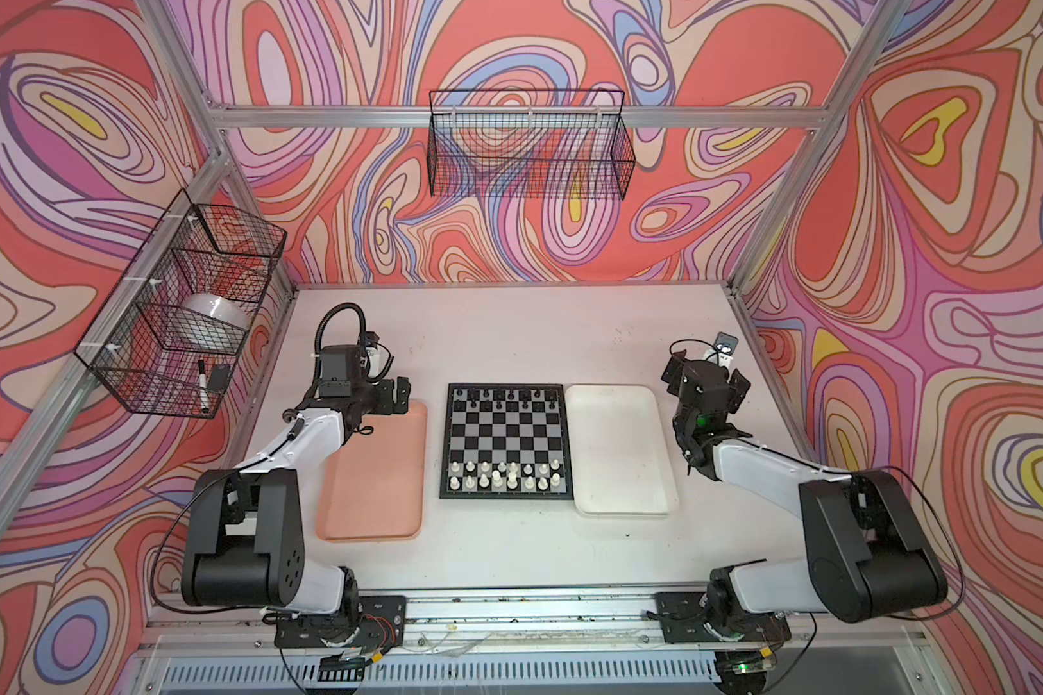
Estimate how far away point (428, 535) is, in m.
0.84
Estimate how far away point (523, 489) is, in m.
0.87
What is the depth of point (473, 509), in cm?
86.6
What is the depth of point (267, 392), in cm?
102.8
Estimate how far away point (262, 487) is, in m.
0.45
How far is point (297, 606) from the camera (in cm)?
53.9
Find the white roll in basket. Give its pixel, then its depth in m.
(205, 322), 0.710 m
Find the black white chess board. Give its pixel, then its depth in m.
(502, 440), 0.938 m
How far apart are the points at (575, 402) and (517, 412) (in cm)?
13.3
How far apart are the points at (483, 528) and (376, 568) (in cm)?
20.1
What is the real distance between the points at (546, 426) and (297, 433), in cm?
52.1
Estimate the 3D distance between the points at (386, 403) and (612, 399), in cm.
47.8
